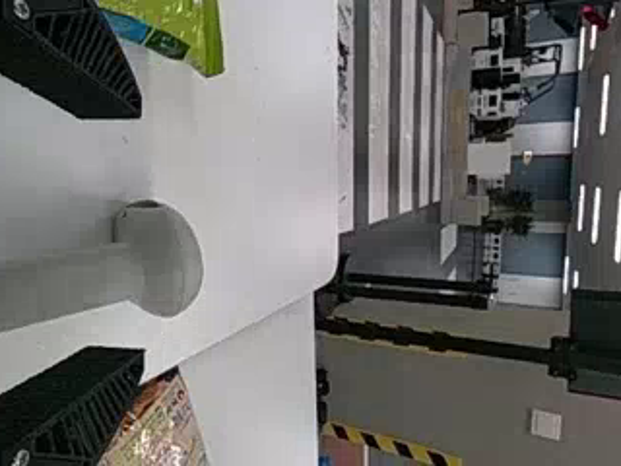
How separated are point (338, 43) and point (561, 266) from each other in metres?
14.397

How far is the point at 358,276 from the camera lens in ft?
9.144

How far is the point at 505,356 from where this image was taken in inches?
52.40

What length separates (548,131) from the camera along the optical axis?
1396.2 centimetres

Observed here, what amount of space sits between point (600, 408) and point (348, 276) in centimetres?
146.2

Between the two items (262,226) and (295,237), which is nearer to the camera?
(262,226)

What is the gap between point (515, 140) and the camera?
14567mm

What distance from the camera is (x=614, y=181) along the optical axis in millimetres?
8024

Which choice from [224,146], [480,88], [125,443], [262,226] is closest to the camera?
[125,443]

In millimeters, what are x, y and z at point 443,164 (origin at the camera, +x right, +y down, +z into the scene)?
(1982, -1034, 6352)

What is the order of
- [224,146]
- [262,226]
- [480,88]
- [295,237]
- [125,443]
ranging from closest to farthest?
[125,443] → [224,146] → [262,226] → [295,237] → [480,88]

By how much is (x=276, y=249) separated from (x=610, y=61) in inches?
433.98

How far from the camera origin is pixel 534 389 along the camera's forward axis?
203.7 cm

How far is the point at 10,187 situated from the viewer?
21.5 cm

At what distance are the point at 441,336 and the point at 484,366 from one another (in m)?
0.890

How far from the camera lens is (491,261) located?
583.58 inches

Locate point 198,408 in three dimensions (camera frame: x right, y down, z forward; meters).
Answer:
(-0.111, 0.174, 0.414)

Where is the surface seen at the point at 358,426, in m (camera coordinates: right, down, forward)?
(0.270, 1.109, 2.424)

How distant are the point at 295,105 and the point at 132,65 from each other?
238 millimetres

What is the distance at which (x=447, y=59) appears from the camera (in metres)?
6.104

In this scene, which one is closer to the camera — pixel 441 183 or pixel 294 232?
pixel 294 232

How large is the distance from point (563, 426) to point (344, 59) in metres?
2.292

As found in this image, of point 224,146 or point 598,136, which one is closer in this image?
point 224,146
